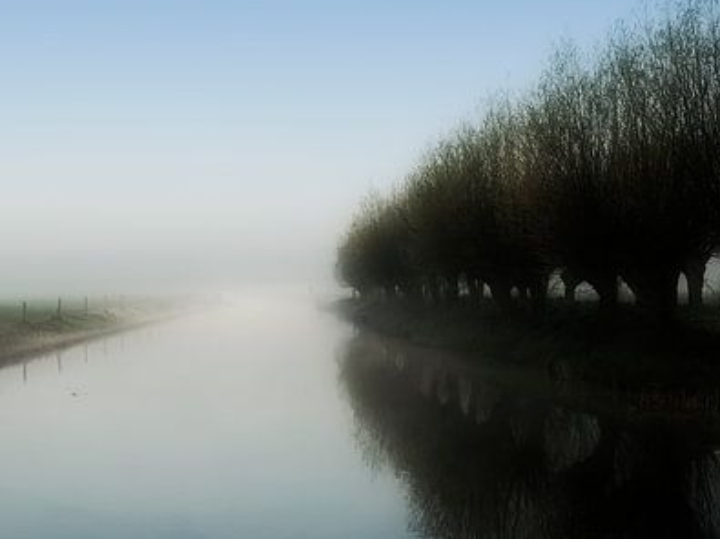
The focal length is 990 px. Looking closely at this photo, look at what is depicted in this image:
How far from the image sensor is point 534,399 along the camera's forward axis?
27.9 meters

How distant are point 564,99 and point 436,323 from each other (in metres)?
24.5

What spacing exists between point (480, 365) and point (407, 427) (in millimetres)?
17166

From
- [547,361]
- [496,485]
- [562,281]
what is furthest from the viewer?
[562,281]

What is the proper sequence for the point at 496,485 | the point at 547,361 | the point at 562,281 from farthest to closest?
the point at 562,281 > the point at 547,361 > the point at 496,485

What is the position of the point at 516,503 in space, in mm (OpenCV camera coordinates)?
(2279, 3428, 14655)

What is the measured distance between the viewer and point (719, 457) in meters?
18.4

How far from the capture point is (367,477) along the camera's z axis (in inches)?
680

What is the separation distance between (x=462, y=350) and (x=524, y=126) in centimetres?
1131

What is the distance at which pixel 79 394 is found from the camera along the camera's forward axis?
3098 cm

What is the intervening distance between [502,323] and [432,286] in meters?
20.0

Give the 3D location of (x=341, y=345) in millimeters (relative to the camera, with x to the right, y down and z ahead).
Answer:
(-1135, 4530, 59279)

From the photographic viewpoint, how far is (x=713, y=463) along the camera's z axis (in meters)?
17.9

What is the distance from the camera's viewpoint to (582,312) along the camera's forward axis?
1694 inches

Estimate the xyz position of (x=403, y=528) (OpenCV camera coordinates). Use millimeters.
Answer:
(586, 3548, 13593)

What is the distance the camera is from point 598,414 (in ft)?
80.1

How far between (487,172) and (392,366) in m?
10.6

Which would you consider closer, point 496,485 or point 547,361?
point 496,485

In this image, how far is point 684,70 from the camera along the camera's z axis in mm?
29212

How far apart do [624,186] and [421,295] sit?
135 ft

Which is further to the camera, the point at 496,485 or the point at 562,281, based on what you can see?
the point at 562,281

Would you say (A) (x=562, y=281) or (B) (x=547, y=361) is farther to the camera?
(A) (x=562, y=281)

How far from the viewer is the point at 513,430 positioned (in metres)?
22.2
